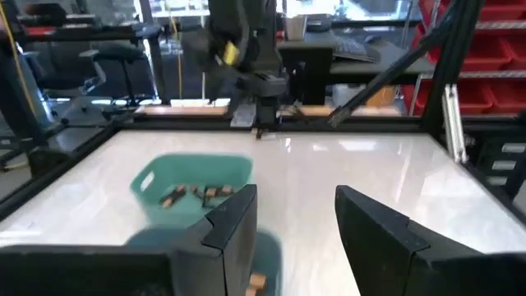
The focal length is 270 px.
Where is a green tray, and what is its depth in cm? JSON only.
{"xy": [198, 169], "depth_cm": 41.9}
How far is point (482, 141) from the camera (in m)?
0.578
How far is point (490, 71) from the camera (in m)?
2.295
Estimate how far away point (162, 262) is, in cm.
3.5
